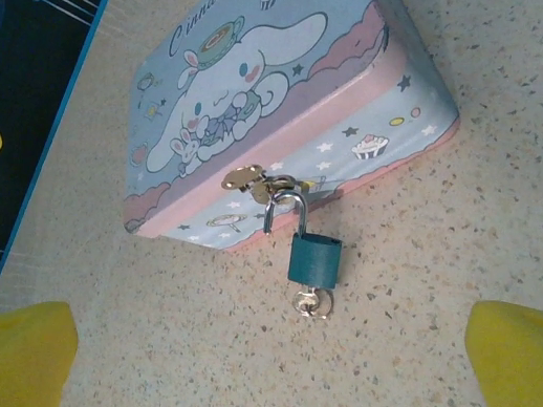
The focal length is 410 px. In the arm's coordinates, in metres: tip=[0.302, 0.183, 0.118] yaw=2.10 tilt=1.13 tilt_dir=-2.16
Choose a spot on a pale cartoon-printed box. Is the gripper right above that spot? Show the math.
Pale cartoon-printed box: at (300, 73)
Spot straight below the gripper: (454, 348)
Offset right in the image ≈ -0.011 m
Offset up in the image ≈ 0.099 m
Image right, in the arm's axes = (cos(yaw), sin(yaw)) = (cos(2.10), sin(2.10)) = (-0.505, 0.863)
Image up, in the arm's axes = (-sin(yaw), cos(yaw)) = (-0.863, -0.505)
Move = offset right * image right + offset up * image up = -0.011 * (-0.505, 0.863) + 0.099 * (-0.863, -0.505) = (-0.080, -0.059) m
Target = tip + move = (0.302, 0.183) + (-0.080, -0.059) = (0.222, 0.124) m
Length of the move = sqrt((-0.080)^2 + (-0.059)^2) = 0.099 m
Lined up (within 0.02 m)? 0.099 >= 0.02, so no
